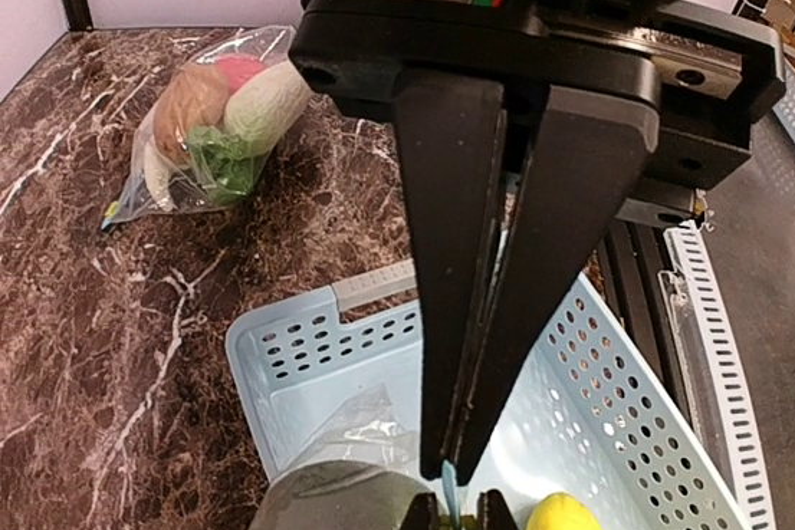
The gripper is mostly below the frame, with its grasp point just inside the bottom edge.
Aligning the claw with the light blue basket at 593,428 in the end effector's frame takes 3.8 in to the right and 6.0 in down.
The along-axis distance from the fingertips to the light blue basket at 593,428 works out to 6.9 in.
